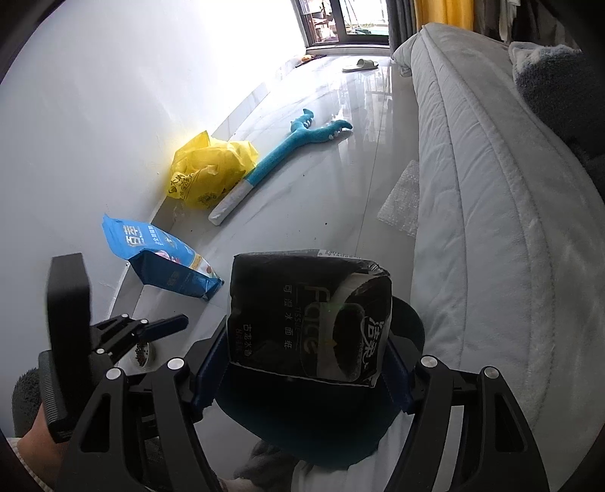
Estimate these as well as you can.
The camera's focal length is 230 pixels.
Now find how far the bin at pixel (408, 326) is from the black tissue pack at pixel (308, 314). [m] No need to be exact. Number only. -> 0.19
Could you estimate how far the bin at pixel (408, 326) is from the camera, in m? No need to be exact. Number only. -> 0.23
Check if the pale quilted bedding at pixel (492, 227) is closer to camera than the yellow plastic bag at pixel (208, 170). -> yes
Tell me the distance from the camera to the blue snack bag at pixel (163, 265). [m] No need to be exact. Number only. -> 0.46
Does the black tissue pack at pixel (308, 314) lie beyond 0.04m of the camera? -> yes
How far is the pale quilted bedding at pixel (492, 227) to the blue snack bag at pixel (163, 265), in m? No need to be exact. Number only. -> 0.56
